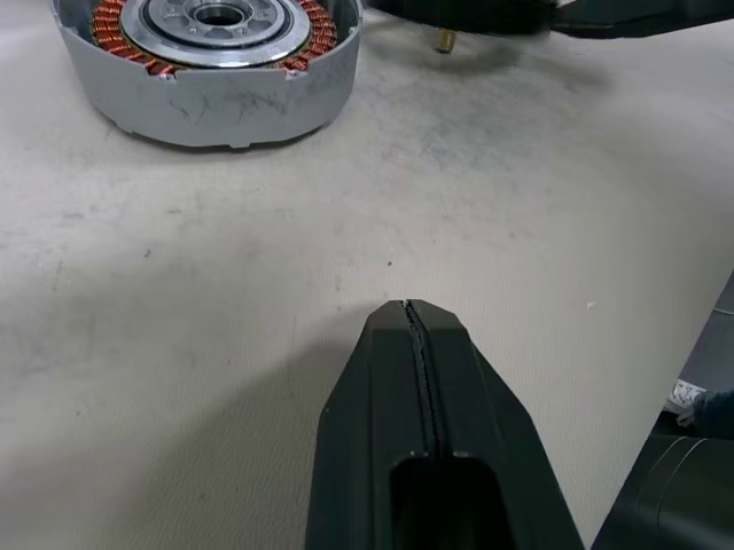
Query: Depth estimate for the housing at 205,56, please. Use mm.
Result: 124 millimeters
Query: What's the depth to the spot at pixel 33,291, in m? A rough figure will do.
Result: 0.10 meters
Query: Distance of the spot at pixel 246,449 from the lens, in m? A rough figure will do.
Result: 0.09 meters
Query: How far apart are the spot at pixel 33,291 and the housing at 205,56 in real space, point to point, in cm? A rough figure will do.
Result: 8 centimeters
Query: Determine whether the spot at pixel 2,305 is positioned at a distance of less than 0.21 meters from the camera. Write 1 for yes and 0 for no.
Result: 1
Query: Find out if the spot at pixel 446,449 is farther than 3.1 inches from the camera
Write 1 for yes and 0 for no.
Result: 0
